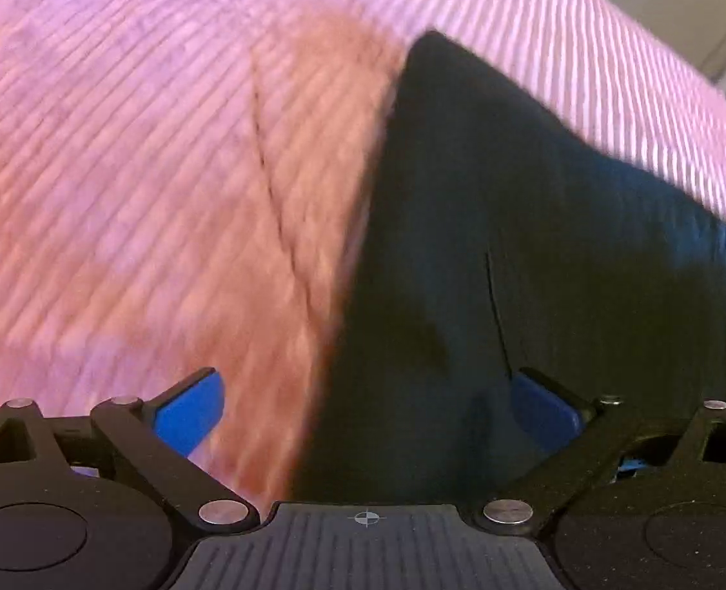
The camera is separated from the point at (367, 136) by 10.3 in.
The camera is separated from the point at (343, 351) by 7.5 in.
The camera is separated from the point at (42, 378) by 6.3 in.
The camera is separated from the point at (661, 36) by 57.3 in.
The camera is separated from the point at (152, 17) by 10.1 in.
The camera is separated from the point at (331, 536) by 2.4 in.
